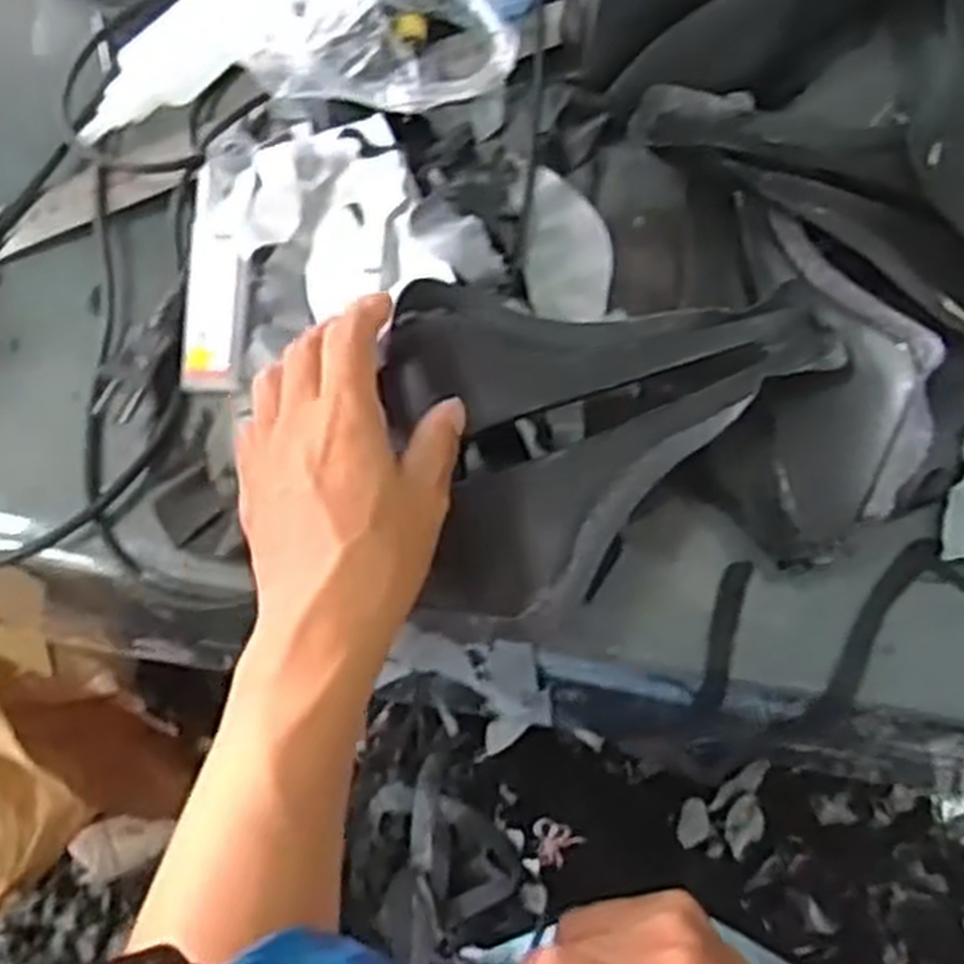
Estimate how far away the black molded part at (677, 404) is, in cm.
44.6
